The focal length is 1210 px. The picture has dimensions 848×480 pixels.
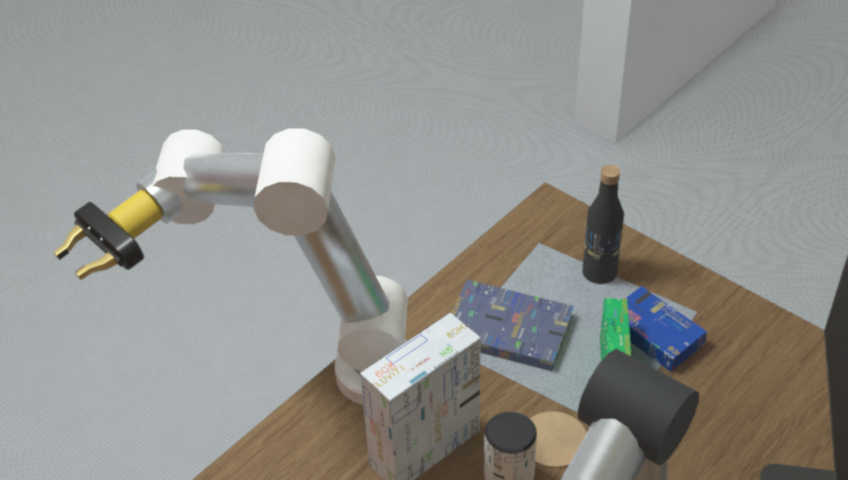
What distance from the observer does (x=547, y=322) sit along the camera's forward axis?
198.2cm

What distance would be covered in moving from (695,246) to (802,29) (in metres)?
1.05

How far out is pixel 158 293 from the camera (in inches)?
117.73

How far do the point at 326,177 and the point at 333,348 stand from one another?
4.152 feet

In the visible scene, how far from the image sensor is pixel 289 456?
72.17 inches

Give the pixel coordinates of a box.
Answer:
[422, 400]

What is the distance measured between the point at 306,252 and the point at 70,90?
2128 mm

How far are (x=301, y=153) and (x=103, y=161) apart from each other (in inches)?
73.89

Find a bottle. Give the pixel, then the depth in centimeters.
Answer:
(604, 230), 198.3 centimeters

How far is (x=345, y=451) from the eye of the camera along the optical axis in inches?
72.33

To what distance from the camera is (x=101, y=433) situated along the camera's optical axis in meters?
2.69

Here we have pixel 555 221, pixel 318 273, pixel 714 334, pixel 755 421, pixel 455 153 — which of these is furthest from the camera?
pixel 455 153

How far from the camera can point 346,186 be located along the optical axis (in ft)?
10.68

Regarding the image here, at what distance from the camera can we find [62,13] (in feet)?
12.75

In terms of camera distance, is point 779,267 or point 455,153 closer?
point 779,267

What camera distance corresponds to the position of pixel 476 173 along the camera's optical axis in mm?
3281

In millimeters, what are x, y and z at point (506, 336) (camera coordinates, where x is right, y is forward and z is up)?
(133, 1963, -156)

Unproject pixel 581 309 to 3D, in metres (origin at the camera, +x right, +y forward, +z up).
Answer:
(0.264, 2.032, -0.116)

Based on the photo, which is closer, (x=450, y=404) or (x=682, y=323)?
(x=450, y=404)
